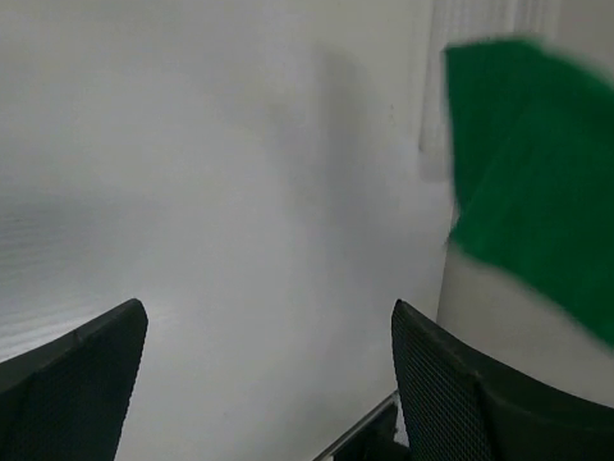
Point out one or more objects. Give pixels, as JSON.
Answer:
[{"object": "green shirt", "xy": [580, 233]}]

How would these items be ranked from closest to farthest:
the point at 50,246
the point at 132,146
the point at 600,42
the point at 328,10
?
the point at 50,246 → the point at 132,146 → the point at 328,10 → the point at 600,42

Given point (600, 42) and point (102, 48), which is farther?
point (600, 42)

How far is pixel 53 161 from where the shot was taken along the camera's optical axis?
10.06 inches

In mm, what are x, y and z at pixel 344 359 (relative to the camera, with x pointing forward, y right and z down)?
(599, 45, 154)

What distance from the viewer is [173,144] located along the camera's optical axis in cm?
32.3

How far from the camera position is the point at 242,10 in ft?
1.17

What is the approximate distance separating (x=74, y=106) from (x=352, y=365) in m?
0.46

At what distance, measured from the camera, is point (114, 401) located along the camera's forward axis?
0.392ft

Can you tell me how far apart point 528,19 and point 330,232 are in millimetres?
511

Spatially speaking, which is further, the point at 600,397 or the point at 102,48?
the point at 600,397

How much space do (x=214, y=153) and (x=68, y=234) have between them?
0.399 ft

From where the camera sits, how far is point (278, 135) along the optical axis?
1.362 ft

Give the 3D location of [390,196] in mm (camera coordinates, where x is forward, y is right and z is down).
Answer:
(628, 103, -41)

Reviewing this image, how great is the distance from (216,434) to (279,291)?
5.27 inches

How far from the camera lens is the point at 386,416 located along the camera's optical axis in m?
0.72

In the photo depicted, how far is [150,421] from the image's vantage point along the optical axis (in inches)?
13.58

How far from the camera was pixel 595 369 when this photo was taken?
790 mm
